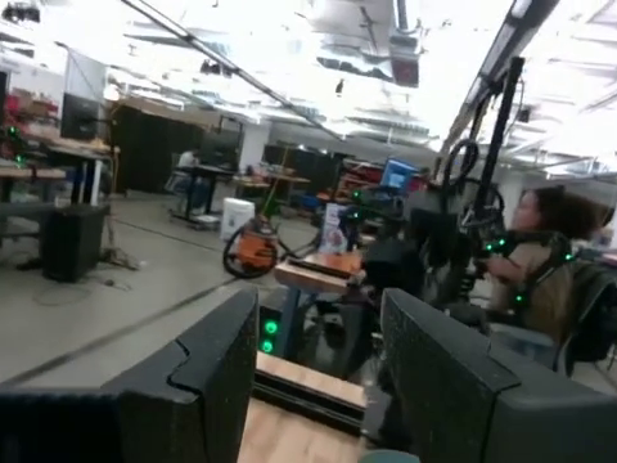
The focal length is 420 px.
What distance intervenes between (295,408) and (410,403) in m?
0.744

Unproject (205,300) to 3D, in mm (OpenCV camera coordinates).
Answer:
(-931, 615, 3680)

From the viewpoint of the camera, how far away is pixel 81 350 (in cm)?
241.4

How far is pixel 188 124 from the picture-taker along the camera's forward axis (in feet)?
19.224

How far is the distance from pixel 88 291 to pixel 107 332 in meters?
0.767

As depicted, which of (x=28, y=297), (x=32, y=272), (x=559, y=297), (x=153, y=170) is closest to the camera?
(x=559, y=297)

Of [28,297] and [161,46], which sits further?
[161,46]

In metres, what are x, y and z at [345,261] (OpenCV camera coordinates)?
(0.188, 0.158, 2.199)

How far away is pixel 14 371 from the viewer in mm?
2070

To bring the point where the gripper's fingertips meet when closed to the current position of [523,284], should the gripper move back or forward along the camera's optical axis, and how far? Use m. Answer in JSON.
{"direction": "forward", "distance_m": 1.725}

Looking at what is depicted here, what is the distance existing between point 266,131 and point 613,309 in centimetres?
458.6

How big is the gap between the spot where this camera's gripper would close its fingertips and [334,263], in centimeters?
202.9

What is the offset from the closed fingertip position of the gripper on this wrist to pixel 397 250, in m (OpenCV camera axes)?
(0.086, -0.001, 0.321)

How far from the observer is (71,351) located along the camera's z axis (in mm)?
2375

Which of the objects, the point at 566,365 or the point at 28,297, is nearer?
the point at 566,365

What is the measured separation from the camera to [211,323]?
8.0 centimetres

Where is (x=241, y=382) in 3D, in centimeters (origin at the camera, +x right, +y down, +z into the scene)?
(-1.3, 2.9, 7.9)

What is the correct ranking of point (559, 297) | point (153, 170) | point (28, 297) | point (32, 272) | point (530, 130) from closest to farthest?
point (559, 297)
point (28, 297)
point (32, 272)
point (530, 130)
point (153, 170)

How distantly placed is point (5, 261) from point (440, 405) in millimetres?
4342

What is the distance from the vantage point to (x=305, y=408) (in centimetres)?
76.6

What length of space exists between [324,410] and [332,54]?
17.342 ft

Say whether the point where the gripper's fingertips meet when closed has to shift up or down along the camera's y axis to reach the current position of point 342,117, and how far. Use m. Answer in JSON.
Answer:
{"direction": "up", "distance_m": 1.538}

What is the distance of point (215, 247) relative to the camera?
5.466 metres

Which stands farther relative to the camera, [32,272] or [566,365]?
[32,272]

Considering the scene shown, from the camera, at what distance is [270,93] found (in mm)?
5652

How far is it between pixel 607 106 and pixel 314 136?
3390 millimetres

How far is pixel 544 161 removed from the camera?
5.129 m
